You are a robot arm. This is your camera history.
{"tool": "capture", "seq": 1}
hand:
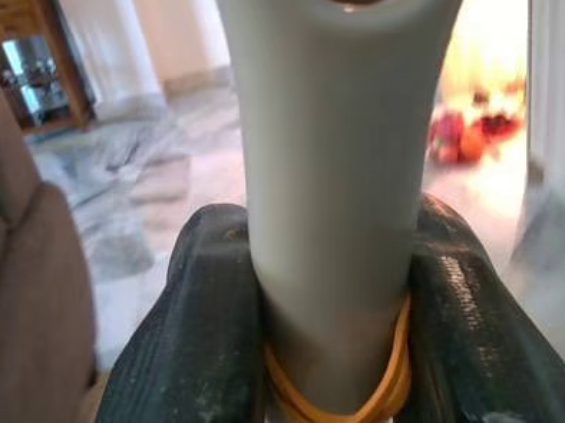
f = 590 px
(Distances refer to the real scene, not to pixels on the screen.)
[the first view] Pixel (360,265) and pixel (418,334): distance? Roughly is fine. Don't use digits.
one centimetre
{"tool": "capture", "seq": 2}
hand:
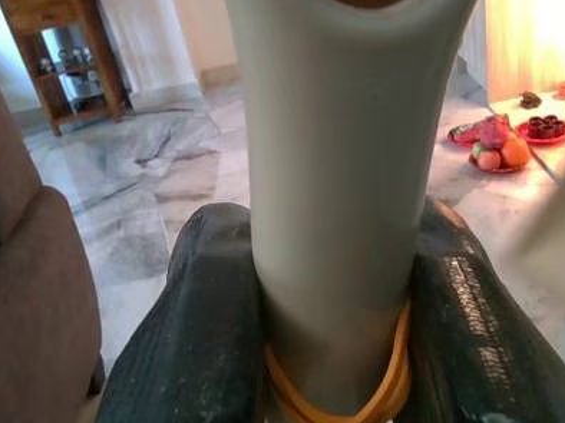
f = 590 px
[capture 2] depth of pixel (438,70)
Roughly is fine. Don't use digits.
six centimetres
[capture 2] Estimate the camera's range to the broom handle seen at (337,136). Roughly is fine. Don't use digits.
six centimetres
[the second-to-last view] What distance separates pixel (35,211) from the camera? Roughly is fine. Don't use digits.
ninety-eight centimetres
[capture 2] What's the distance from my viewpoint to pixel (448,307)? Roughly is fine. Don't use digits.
seven centimetres
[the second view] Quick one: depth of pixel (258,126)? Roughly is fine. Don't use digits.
six centimetres
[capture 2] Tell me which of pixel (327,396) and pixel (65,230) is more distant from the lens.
pixel (65,230)
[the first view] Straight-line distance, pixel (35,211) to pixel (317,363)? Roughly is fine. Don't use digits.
one hundred centimetres
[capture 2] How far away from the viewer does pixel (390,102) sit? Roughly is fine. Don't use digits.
six centimetres
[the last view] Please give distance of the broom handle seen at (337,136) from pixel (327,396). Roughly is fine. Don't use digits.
four centimetres
